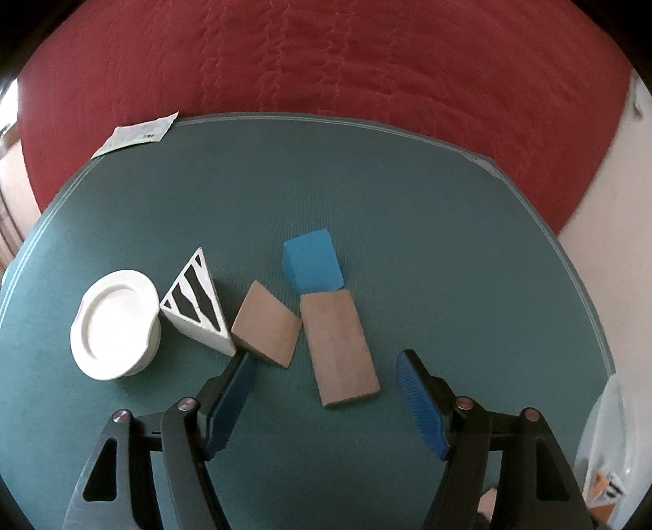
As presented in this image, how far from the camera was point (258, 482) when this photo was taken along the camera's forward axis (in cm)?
8.6

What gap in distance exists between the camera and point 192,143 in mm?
248

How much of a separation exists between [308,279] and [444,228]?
152 millimetres

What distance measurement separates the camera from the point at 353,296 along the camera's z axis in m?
0.16

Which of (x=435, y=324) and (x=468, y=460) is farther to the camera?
(x=435, y=324)

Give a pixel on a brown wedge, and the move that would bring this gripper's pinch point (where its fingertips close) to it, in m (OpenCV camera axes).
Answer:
[267, 324], offset (-0.028, -0.016, -0.016)

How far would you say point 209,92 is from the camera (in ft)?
0.94

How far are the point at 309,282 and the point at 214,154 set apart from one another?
20.8 centimetres

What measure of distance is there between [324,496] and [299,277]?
117 millimetres

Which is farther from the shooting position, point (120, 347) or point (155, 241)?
point (155, 241)

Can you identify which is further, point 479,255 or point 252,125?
point 252,125

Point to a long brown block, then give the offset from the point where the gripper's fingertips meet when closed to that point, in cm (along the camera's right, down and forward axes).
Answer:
(339, 351), offset (0.6, -0.2, -1.3)

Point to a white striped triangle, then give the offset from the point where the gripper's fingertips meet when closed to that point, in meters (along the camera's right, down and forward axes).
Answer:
(196, 301), offset (-0.060, -0.027, -0.027)

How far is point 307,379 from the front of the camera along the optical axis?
0.12 meters

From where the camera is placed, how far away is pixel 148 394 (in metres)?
0.10

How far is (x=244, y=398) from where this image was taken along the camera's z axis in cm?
9.6

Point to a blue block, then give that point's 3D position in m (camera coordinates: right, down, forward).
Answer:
(313, 262), at (-0.008, -0.012, 0.144)

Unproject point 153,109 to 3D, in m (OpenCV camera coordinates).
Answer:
(-0.305, -0.304, 0.276)

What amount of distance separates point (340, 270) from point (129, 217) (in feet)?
0.63

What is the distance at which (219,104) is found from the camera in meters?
0.31

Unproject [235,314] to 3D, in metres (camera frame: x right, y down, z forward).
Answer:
(-0.053, 0.017, 0.135)

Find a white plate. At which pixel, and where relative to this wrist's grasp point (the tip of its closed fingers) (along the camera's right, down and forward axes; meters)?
(113,324), offset (-0.112, -0.014, -0.036)
